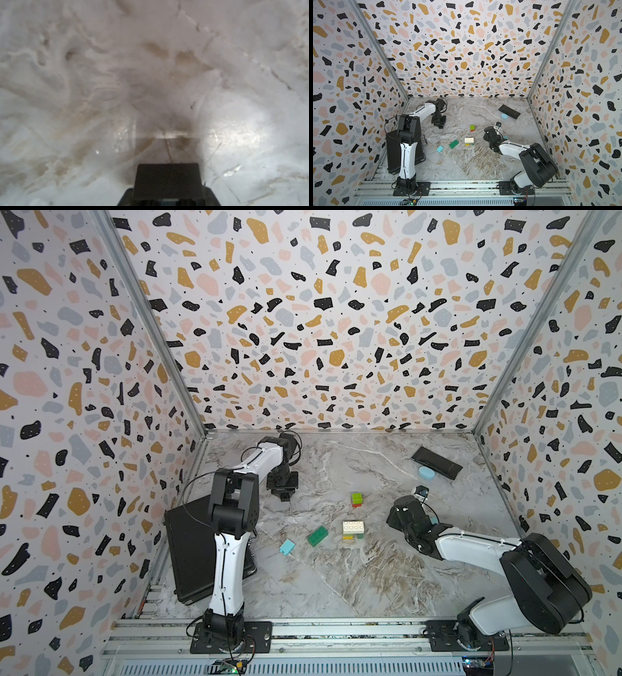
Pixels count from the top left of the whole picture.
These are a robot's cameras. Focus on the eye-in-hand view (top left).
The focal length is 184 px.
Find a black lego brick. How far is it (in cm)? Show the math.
Position in the image: (168, 179)
Opposite edges: (134, 182), (201, 181)
Size in the image = sqrt((201 - 134)^2 + (182 - 181)^2) = 67 px
Real size ≈ 3.0 cm
Depth = focal length * real size / size in the image = 184 * 3.0 / 67 = 8.2 cm
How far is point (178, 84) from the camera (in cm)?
7.9
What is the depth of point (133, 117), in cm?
8.5
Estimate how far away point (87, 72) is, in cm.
7.6
